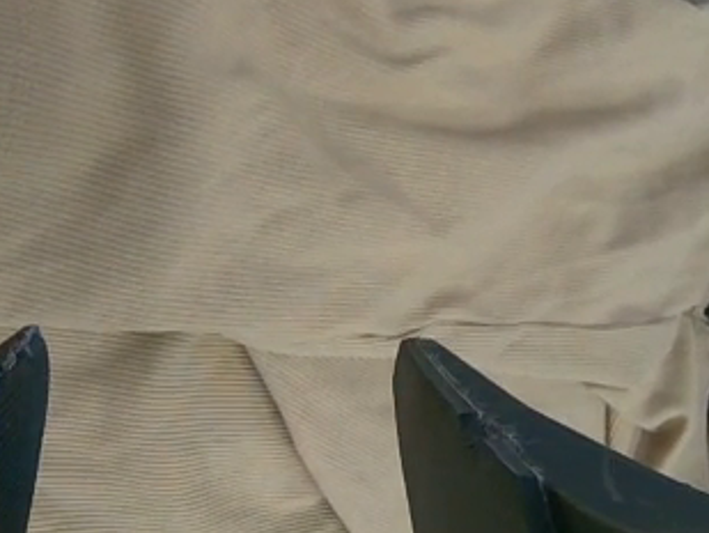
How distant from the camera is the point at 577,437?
0.338 ft

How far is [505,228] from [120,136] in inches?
5.59

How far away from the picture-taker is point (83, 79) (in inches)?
7.91

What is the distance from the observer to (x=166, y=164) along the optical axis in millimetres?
221

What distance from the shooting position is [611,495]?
8.5 centimetres

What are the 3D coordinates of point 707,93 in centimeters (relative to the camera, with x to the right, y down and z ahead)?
(12.7, -6.3, 34.1)

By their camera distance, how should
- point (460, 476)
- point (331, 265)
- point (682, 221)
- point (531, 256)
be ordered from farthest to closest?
point (682, 221), point (531, 256), point (331, 265), point (460, 476)

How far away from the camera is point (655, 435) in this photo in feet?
1.281

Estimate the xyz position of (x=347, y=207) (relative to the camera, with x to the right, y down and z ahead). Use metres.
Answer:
(-0.003, -0.017, 0.261)

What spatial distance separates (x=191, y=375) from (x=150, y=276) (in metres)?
0.040

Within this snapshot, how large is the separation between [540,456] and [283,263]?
6.41 inches

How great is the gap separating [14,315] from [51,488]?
5.5cm

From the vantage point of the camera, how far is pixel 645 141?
0.331 meters

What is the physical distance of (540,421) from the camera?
10.7cm

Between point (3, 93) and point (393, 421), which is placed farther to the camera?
point (393, 421)

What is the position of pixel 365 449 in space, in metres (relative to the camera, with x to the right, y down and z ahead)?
(0.003, 0.059, 0.296)

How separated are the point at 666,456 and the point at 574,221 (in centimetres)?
12.5

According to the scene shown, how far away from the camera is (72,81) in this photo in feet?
0.655

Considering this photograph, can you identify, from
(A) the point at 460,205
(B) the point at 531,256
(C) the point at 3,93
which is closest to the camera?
(C) the point at 3,93

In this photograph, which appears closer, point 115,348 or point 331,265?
point 115,348

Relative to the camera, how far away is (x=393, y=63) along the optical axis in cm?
25.3

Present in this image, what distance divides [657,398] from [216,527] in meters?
0.194

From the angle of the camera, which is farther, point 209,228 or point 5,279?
point 209,228
